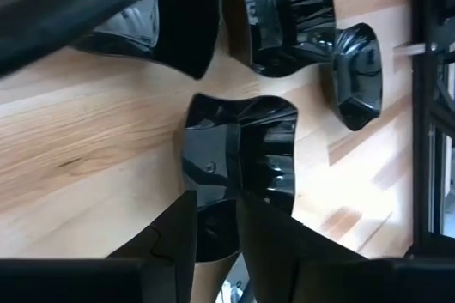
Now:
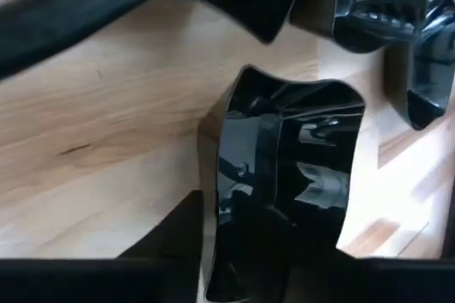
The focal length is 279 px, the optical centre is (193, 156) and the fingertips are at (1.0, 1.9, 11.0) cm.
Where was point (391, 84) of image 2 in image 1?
[328, 94]
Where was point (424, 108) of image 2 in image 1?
[358, 112]
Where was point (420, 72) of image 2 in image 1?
[352, 83]
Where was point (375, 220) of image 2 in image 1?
[336, 209]
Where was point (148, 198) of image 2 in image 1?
[128, 195]
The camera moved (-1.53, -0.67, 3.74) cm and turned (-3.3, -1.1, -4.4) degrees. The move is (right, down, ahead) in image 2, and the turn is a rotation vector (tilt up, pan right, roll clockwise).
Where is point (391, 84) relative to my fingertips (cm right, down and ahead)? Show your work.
Match in image 1: (328, 94)
Lens distortion: small
Without the rotation = (328, 94) rotated by (3.3, 1.1, 4.4) degrees = (342, 87)
Disparity in x = 342 - 391 = -49 px
Pixels from centre = 342 - 193 = 149 px
Depth = (focal length * move right - pixels from centre * move ahead) / disparity = (279 * (-1.53) - 149 * 3.74) / (-49) = (-426.87 - 557.26) / (-49) = -984.13 / (-49) = 20.1 cm
Right of the camera ~ 14.5 cm
Down from the camera ~ -5.3 cm
Offset = (right, down, depth) - fingertips = (14.5, -5.3, 20.1) - (1.0, 1.9, 11.0) = (13.5, -7.2, 9.1) cm
Between the fingers? no
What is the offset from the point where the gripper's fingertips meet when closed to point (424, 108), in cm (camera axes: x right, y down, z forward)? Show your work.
Match in image 1: (358, 112)
Lens distortion: small
Without the rotation = (358, 112) rotated by (3.3, 1.1, 4.4) degrees = (371, 108)
Disparity in x = 371 - 424 = -53 px
Pixels from centre = 371 - 193 = 178 px
Depth = (focal length * move right - pixels from centre * move ahead) / disparity = (279 * (-1.53) - 178 * 3.74) / (-53) = (-426.87 - 665.72) / (-53) = -1092.59 / (-53) = 20.6 cm
Right of the camera ~ 17.3 cm
Down from the camera ~ -3.6 cm
Offset = (right, down, depth) - fingertips = (17.3, -3.6, 20.6) - (1.0, 1.9, 11.0) = (16.3, -5.5, 9.6) cm
Between the fingers? no
